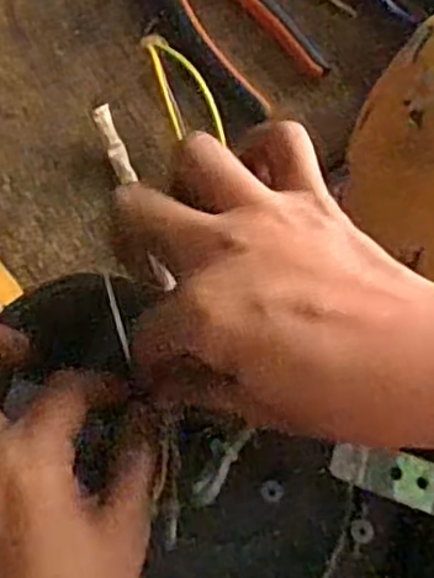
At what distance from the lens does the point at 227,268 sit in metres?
0.26

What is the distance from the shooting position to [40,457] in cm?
27.1

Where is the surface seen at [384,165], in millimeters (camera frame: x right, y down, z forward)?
(81, -61, 368)

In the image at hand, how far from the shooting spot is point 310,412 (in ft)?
0.91

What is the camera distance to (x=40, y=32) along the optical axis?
1.436 ft

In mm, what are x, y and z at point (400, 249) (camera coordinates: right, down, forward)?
(88, -21, 375)

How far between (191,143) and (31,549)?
0.15 metres

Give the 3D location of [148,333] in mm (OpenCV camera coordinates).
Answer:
(-26, 16, 290)

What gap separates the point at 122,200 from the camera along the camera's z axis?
11.04 inches

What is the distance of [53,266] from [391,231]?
0.18m

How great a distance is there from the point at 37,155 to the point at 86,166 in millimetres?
30

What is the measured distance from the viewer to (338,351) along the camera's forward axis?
260mm

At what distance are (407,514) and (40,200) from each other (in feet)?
0.81

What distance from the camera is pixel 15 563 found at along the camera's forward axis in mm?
264

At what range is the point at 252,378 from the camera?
0.883 feet

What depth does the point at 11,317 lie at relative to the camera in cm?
33.6

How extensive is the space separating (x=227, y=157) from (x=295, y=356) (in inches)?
2.97
